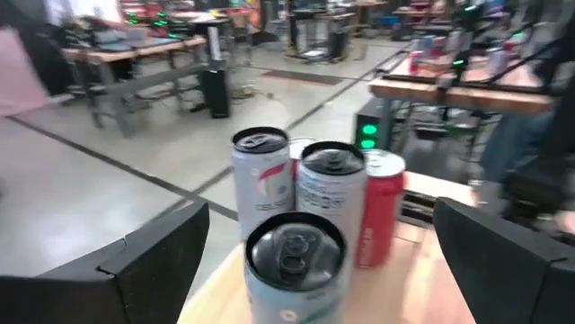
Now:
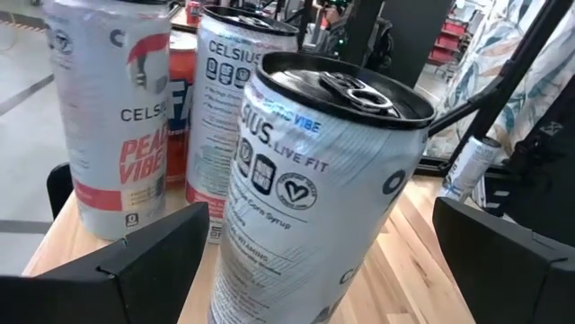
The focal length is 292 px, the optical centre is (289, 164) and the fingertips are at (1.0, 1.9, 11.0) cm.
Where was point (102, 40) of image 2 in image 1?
[247, 173]
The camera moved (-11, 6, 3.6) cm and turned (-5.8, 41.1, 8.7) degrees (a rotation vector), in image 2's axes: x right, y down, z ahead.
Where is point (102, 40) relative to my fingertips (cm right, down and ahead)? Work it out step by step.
Match in image 1: (247, 173)
Lens distortion: small
Corrected for the turn = (247, 173) rotated by (5.8, -41.1, -8.7) degrees = (-49, 171)
Disparity in x = -49 − 102 = -151 px
Pixels from centre = -49 − 289 = -338 px
Depth = (focal length × move right − pixels from centre × move ahead) / disparity = (292 × (-11) − (-338) × 3.6) / (-151) = (-3212 − (-1216.8)) / (-151) = -1995.2 / (-151) = 13.2 cm
Right of the camera = (x − centre x) × depth / focal length = (102 − 289) × 13.2 / 292 = -8.5 cm
Down from the camera = (y − centre y) × depth / focal length = (40 − 164) × 13.2 / 292 = -5.6 cm
From the fingertips = (right, down, depth) − fingertips = (-8.5, -5.6, 13.2) − (1.0, 1.9, 11.0) = (-9.5, -7.5, 2.2) cm
Between the fingers? no
